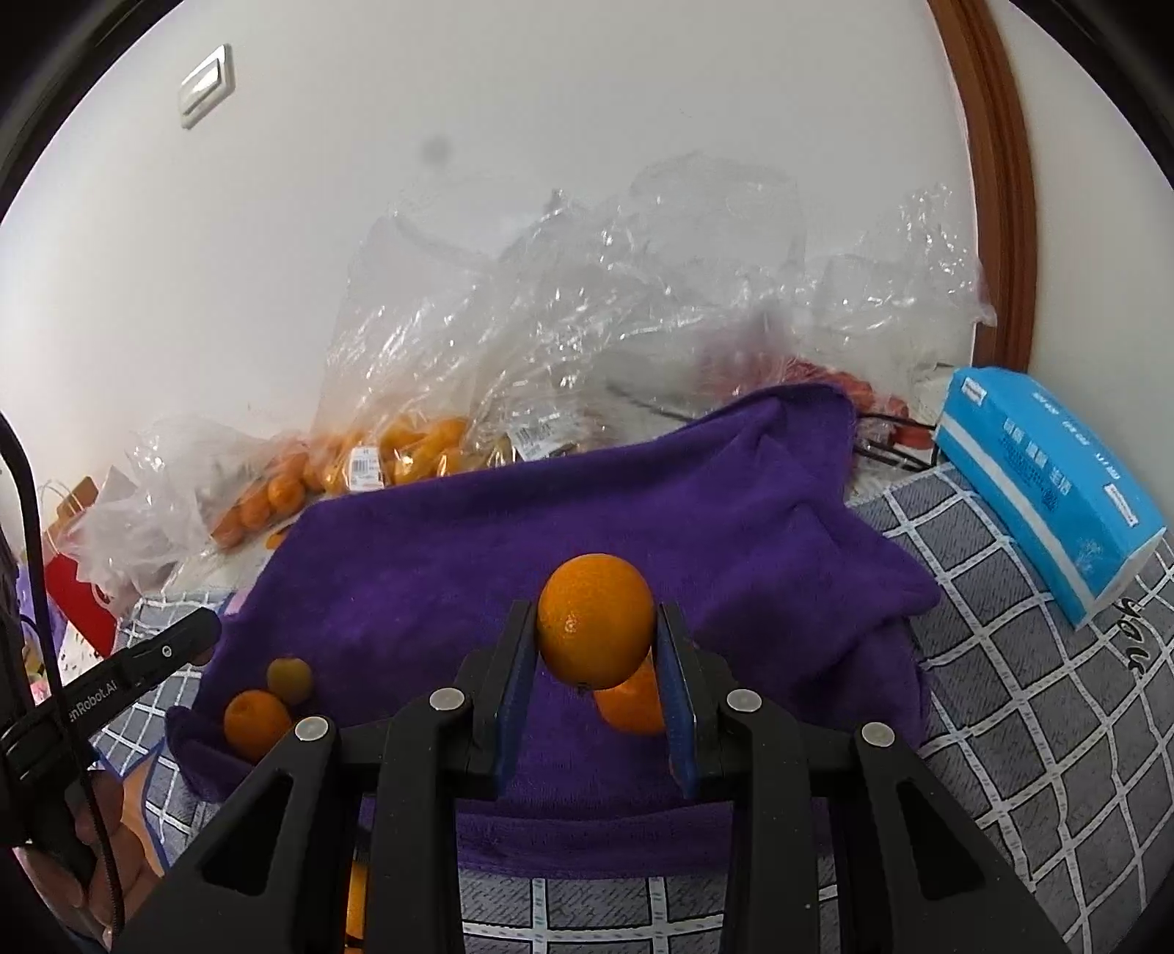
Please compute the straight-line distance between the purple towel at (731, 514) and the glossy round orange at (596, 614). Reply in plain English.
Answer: It's about 13.2 centimetres.
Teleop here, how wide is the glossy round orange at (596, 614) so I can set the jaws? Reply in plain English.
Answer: Approximately 2.9 centimetres.
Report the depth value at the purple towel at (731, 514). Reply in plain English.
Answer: I'd say 21.6 centimetres.
